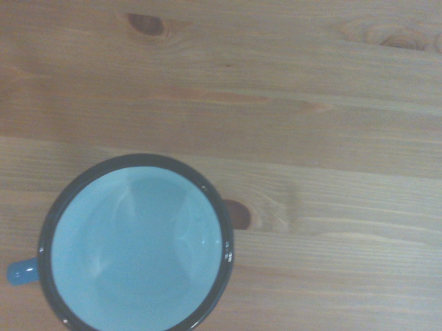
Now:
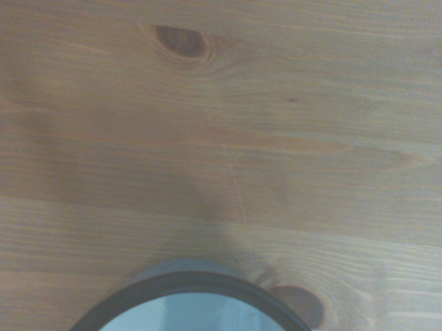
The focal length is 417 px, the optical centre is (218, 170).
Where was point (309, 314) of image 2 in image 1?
[241, 218]
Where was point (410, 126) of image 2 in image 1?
[315, 83]
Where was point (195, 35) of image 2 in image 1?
[155, 20]
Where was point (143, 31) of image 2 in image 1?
[117, 17]
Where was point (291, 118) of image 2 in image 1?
[227, 79]
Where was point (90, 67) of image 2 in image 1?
[79, 44]
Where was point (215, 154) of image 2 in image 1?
[171, 106]
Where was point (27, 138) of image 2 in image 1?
[37, 96]
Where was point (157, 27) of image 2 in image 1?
[129, 15]
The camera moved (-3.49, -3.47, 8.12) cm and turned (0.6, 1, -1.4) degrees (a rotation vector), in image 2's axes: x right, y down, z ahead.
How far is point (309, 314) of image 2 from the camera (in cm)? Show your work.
In image 1: (241, 218)
Lens distortion: small
Corrected for the turn = (241, 218) rotated by (-0.6, -1, 1.4) degrees = (232, 223)
Shift in y = 223 - 314 = -91 px
Pixels from centre = 223 - 170 = 53 px
Depth = (focal length * move down - pixels from centre * move ahead) / shift = (417 * (-3.47) - 53 * 8.12) / (-91) = (-1446.99 - 430.36) / (-91) = -1877.35 / (-91) = 20.6 cm
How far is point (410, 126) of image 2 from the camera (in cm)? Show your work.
In image 1: (315, 83)
Lens distortion: small
Corrected for the turn = (315, 83) rotated by (-0.6, -1, 1.4) degrees = (309, 90)
Shift in x = 309 - 410 = -101 px
Pixels from centre = 309 - 218 = 91 px
Depth = (focal length * move right - pixels from centre * move ahead) / shift = (417 * (-3.49) - 91 * 8.12) / (-101) = (-1455.33 - 738.92) / (-101) = -2194.25 / (-101) = 21.7 cm
